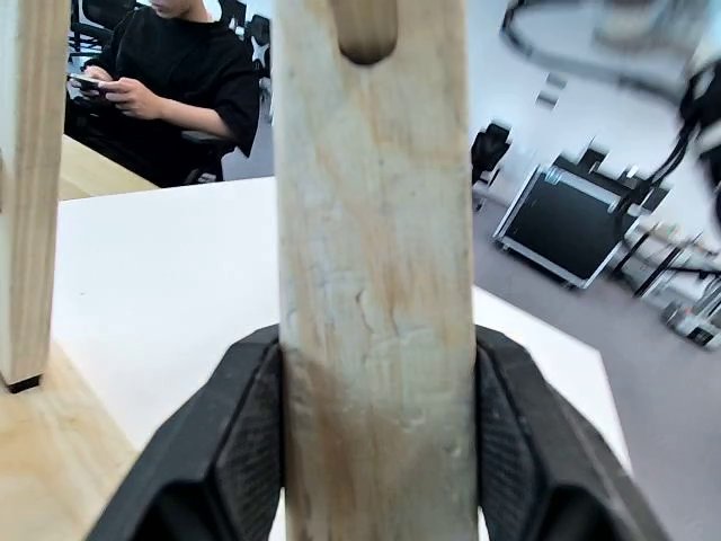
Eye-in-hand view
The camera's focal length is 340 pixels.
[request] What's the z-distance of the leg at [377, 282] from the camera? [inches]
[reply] about 2.8 in
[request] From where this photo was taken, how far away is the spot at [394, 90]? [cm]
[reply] about 6.8 cm
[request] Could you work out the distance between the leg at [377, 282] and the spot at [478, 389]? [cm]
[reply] about 3.1 cm
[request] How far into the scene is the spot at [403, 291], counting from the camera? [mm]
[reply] about 70 mm
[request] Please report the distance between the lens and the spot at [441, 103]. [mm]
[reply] about 67 mm
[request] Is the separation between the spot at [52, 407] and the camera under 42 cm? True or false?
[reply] true
